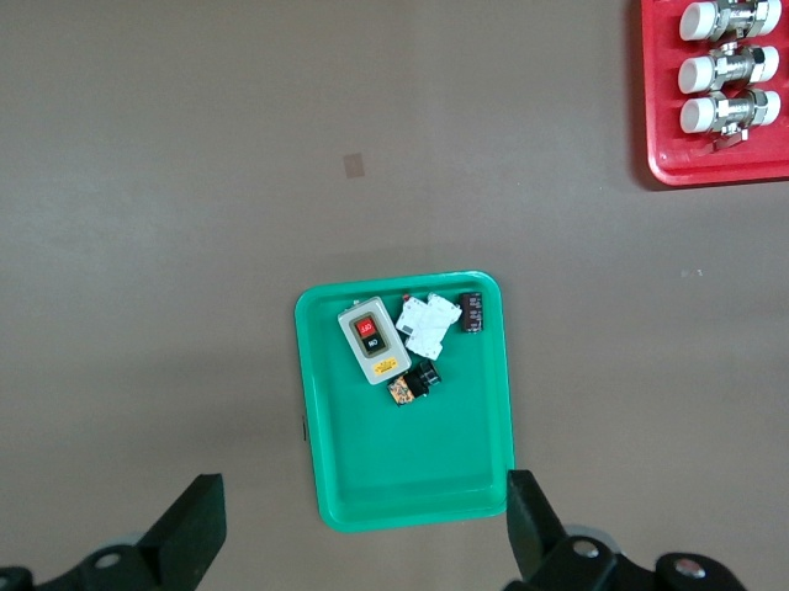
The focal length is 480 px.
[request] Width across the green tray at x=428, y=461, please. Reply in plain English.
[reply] The breadth of the green tray at x=428, y=461 is about 26.3 cm.
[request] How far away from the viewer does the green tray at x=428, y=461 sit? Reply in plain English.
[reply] From the lens, the green tray at x=428, y=461 is about 65.5 cm away.
